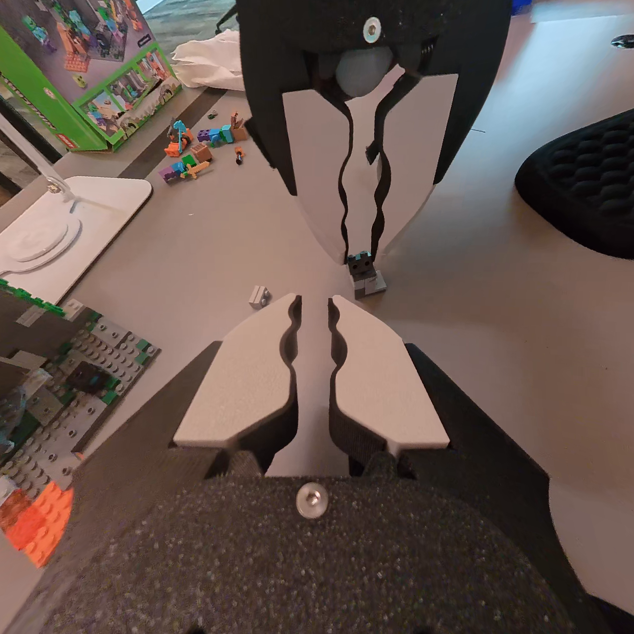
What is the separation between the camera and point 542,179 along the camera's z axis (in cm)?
20.6

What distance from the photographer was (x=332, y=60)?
0.315ft

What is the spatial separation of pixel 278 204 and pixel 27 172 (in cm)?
288.2

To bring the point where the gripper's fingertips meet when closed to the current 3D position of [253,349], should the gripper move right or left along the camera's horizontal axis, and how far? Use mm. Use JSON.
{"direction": "left", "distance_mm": 20}

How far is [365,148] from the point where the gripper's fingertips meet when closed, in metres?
0.233

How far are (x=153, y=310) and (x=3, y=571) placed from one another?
17.3 cm

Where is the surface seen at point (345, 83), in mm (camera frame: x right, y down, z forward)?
(13, -103, 118)

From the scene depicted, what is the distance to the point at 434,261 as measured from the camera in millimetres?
205

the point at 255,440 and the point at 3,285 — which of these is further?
the point at 3,285

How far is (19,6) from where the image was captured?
28.1cm

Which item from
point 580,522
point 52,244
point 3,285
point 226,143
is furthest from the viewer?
point 226,143

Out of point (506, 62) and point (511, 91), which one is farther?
point (506, 62)

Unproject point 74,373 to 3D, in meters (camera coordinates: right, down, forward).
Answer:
(-0.167, 0.039, 0.184)

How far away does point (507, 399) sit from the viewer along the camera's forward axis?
0.152 metres

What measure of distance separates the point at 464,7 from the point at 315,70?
5.2 centimetres

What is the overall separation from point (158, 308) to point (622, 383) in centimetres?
31.8

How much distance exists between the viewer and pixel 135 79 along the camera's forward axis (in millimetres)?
390

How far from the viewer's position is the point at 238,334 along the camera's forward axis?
9.7 cm

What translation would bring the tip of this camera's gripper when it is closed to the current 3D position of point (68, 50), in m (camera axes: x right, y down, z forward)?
(-0.299, -0.312, 0.177)

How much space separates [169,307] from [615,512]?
0.299 metres

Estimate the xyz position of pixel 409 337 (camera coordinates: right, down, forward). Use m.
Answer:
(0.062, 0.014, 0.180)

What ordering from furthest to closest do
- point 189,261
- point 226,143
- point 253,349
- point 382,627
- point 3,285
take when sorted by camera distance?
point 226,143, point 189,261, point 3,285, point 253,349, point 382,627

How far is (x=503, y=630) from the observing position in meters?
0.036

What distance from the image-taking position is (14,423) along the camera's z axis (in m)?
0.185

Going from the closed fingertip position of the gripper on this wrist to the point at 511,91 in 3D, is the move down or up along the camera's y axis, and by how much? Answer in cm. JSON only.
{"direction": "up", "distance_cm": 23.9}

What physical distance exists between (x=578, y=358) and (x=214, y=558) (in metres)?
0.205

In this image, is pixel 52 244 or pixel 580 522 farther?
pixel 52 244
